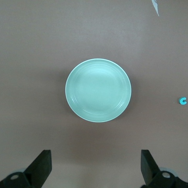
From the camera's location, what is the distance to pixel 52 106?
1.634ft

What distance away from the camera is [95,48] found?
445 mm

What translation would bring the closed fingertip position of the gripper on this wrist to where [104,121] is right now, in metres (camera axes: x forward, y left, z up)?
(0.313, -0.030, -0.022)

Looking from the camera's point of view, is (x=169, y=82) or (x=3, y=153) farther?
(x=3, y=153)

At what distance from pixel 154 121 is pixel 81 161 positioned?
0.296m

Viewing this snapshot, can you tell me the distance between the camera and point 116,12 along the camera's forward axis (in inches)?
16.43

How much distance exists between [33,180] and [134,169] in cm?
52.6

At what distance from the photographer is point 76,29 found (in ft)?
1.425

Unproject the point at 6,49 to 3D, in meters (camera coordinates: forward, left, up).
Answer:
(0.458, 0.252, 0.128)

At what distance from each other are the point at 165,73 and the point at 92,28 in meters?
0.256

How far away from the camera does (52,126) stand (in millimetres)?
517

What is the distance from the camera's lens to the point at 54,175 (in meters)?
0.572

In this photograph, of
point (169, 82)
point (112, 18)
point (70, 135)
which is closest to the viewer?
point (112, 18)

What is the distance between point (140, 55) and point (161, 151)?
350 millimetres

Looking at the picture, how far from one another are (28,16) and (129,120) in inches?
16.85

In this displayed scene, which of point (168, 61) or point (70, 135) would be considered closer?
point (168, 61)

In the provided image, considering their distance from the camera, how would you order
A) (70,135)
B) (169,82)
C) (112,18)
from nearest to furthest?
(112,18) → (169,82) → (70,135)

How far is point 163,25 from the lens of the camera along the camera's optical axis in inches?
16.52

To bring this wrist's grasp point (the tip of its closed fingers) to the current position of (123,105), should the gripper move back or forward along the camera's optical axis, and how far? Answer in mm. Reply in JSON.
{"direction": "forward", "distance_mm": 303}

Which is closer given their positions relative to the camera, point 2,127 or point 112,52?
point 112,52

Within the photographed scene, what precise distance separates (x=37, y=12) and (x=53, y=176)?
0.549m

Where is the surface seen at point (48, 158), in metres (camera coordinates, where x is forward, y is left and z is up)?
(0.147, 0.043, -0.061)

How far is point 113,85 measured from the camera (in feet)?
1.532

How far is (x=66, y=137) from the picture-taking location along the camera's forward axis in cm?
52.7

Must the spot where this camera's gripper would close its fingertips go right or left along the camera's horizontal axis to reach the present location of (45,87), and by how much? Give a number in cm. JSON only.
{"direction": "left", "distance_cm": 15.3}

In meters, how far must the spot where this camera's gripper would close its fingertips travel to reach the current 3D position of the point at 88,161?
0.426

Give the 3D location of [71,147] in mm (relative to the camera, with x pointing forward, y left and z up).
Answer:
(537, 78, -188)
